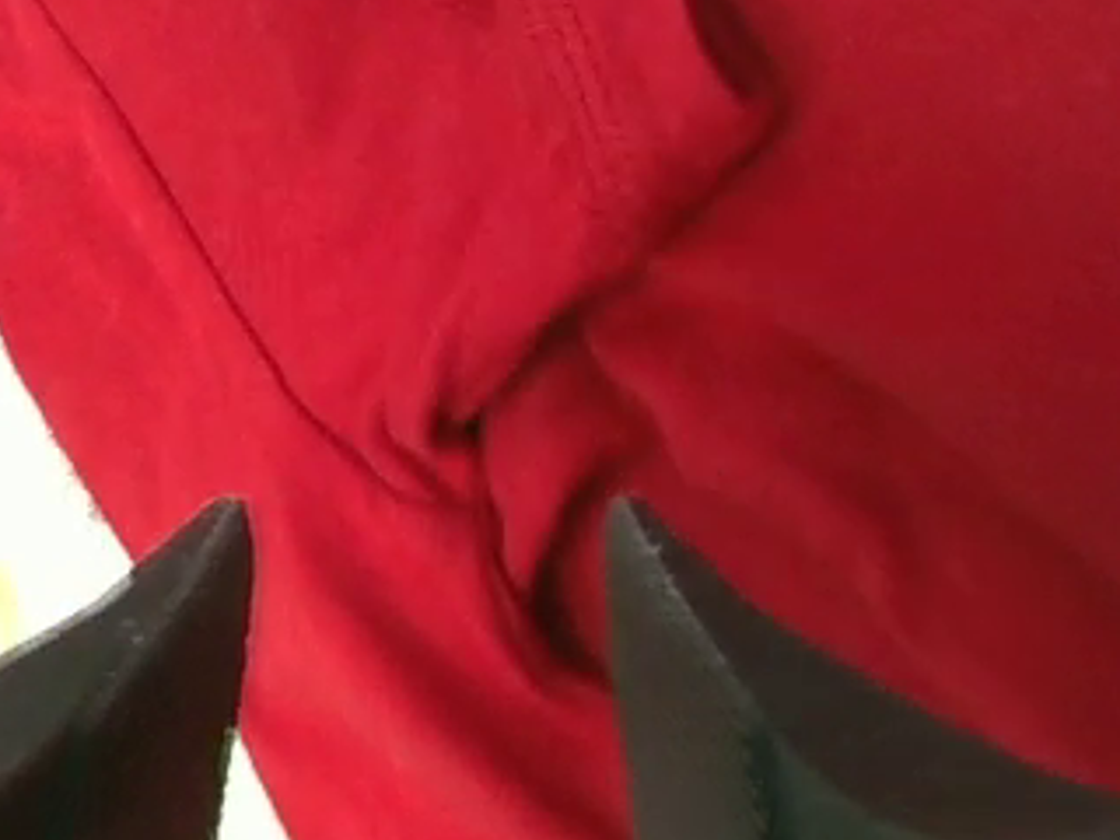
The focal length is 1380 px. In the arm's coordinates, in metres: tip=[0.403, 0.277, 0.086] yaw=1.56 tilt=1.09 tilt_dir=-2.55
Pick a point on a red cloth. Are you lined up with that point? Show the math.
Red cloth: at (705, 5)
Spot straight below the gripper: (731, 480)
Gap right in the picture ≈ -0.005 m
Gap up in the picture ≈ 0.064 m
Picture right, in the arm's axes = (cos(yaw), sin(yaw)) = (cos(1.56), sin(1.56)) = (0.011, 1.000)
Picture up, in the arm's axes = (-sin(yaw), cos(yaw)) = (-1.000, 0.011)
Move = gap right · picture right + gap up · picture up = -0.005 · (0.011, 1.000) + 0.064 · (-1.000, 0.011) = (-0.064, -0.004) m
Goal = tip + move = (0.403, 0.277) + (-0.064, -0.004) = (0.339, 0.273) m
Distance to move = √((-0.064)² + (-0.004)²) = 0.064 m
Lined up (within 0.02 m)? 0.064 ≥ 0.02, so no
